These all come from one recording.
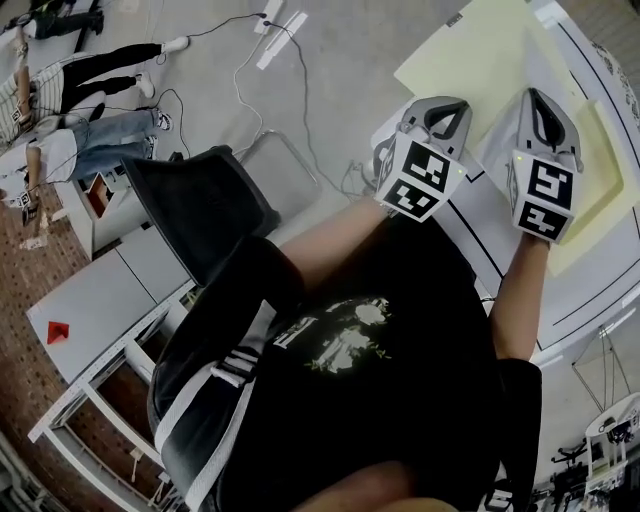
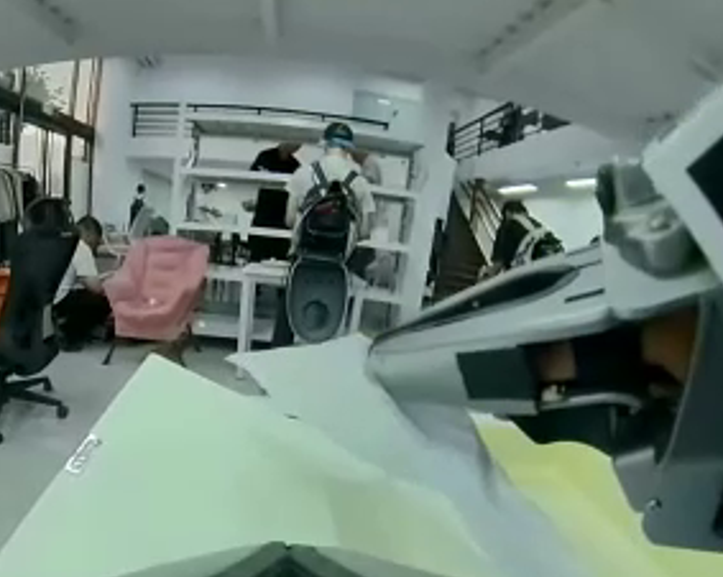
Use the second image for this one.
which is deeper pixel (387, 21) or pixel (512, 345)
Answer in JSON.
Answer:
{"answer": "pixel (387, 21)"}
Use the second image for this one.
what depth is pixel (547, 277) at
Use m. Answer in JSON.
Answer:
{"answer_m": 0.17}
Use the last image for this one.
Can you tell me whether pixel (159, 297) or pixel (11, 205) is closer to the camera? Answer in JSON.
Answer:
{"answer": "pixel (159, 297)"}
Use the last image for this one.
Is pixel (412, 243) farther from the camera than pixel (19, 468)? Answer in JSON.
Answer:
{"answer": true}
